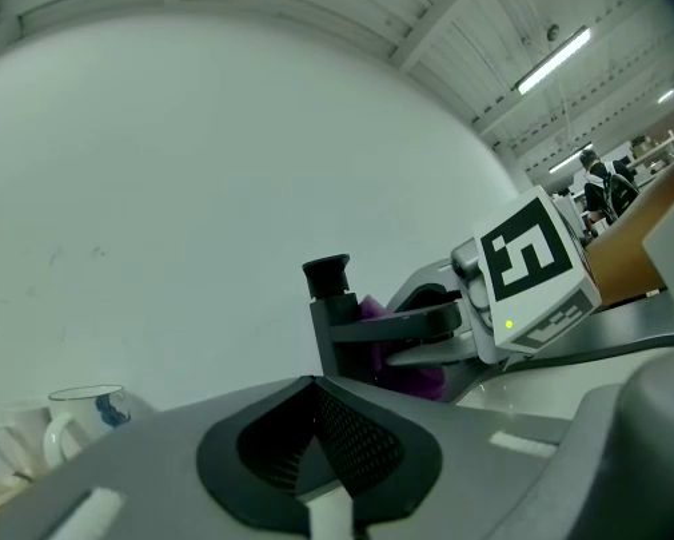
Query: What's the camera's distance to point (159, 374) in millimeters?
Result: ~147 mm.
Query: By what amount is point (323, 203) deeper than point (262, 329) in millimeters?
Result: ~111 mm.
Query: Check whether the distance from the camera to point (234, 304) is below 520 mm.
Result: Yep.
